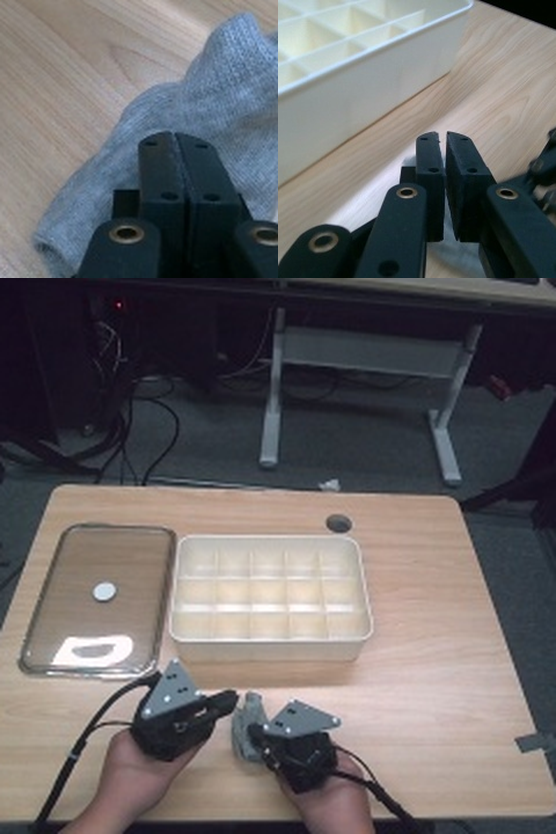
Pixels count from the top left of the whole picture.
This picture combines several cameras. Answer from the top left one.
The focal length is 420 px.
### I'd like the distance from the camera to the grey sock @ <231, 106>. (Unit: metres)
0.093 metres

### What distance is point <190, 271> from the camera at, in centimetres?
7.4 centimetres

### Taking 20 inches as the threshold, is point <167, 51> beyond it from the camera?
no

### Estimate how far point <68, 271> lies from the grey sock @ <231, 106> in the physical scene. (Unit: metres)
0.055 metres

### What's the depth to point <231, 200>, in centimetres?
7.1 centimetres

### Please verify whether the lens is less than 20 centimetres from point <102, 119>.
yes

